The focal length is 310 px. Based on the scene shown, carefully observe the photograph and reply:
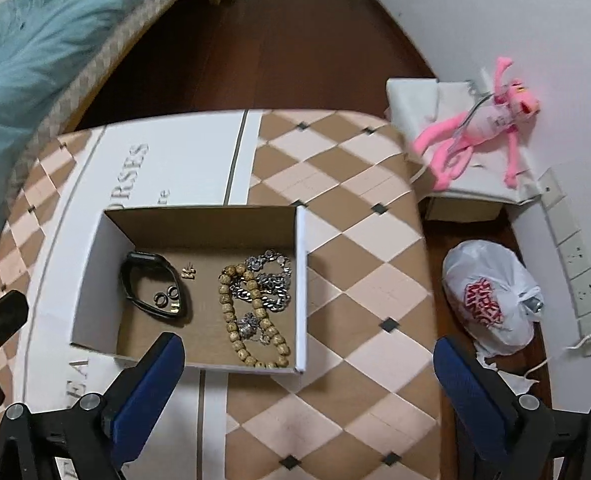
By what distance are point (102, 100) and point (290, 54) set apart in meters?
0.92

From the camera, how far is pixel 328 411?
0.22 meters

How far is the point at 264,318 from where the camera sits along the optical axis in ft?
0.83

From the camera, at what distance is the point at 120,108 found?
1101 millimetres

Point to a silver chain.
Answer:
[270,283]

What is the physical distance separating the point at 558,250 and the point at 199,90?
4.412 feet

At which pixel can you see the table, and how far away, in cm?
[361, 228], 30.1 cm

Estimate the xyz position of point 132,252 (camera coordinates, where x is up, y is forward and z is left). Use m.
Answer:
(-0.011, 0.251, 0.146)

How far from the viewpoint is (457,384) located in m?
0.09

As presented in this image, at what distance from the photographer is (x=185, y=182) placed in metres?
0.33

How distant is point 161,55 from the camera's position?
1.31 meters

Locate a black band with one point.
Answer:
(153,290)

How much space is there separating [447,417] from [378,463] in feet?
1.75

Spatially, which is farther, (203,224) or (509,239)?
(509,239)

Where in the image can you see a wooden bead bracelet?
(250,315)

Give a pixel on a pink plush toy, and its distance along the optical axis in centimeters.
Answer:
[485, 123], 62.7 centimeters

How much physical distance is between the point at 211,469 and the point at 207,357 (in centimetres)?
10.0

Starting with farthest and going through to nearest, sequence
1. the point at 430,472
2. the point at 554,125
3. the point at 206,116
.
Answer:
the point at 554,125 > the point at 206,116 > the point at 430,472

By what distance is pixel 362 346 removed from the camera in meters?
0.25

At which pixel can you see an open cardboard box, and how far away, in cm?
(94,279), 21.8 cm

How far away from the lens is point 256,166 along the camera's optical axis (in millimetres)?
339

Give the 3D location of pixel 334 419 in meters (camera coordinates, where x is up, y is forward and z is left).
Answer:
(-0.145, 0.219, -0.030)

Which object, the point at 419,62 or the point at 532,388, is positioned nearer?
the point at 532,388
